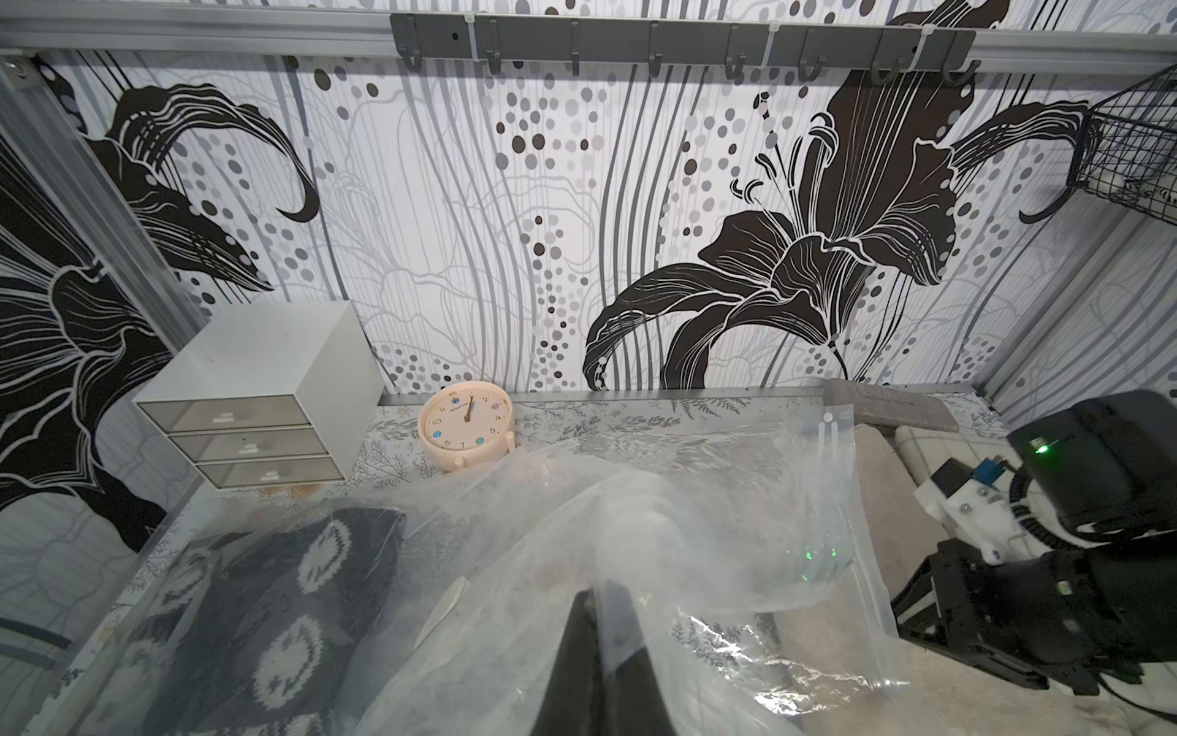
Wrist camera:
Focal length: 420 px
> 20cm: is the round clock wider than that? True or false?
False
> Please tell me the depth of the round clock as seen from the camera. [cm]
56.2cm
